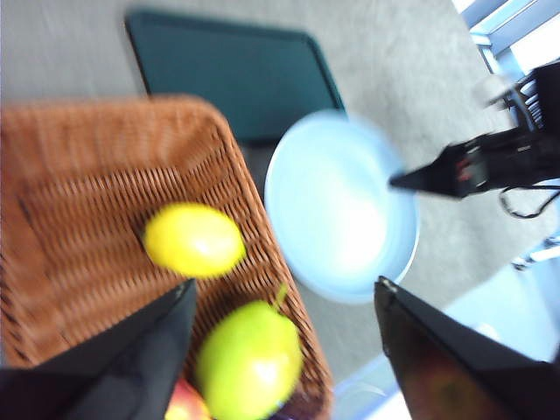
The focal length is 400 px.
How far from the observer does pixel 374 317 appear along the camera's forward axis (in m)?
0.464

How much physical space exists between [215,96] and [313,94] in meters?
0.151

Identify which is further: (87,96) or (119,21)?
(119,21)

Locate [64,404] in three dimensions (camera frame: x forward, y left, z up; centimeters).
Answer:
(6.6, 3.7, -3.2)

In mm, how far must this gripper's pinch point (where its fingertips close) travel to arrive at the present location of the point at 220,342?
161

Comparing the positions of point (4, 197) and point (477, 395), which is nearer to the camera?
point (477, 395)

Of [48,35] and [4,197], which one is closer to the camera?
[4,197]

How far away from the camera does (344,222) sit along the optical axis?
1.584ft

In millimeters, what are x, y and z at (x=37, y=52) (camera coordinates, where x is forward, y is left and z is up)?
(347, 218, 139)

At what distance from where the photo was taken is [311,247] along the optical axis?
44.3cm

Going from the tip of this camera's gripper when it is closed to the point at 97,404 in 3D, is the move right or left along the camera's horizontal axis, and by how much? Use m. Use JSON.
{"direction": "left", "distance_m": 0.036}

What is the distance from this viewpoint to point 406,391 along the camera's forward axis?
0.110 meters

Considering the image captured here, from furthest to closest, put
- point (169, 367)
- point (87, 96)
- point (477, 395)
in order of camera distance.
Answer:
point (87, 96)
point (169, 367)
point (477, 395)

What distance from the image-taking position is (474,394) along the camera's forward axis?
77 millimetres

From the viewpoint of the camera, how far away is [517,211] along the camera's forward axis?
0.753 metres

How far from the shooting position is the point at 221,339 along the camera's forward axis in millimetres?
276

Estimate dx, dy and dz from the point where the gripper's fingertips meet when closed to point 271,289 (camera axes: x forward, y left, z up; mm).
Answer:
(199, 12, -39)

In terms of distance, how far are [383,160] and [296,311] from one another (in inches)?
10.60

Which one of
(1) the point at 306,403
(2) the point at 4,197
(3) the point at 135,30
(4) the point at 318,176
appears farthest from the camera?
(4) the point at 318,176

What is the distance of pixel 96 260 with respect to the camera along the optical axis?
31.0cm

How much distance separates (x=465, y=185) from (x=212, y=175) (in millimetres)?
241

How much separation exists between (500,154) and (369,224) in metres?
0.182

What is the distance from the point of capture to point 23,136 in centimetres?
27.4

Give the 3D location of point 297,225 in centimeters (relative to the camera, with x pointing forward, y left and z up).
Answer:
(44.2, -1.3, -1.6)

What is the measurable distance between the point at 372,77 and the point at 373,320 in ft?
1.249

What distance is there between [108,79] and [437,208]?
1.564 feet

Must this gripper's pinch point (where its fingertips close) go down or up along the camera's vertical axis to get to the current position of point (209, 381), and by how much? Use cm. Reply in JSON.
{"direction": "down", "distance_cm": 8.5}
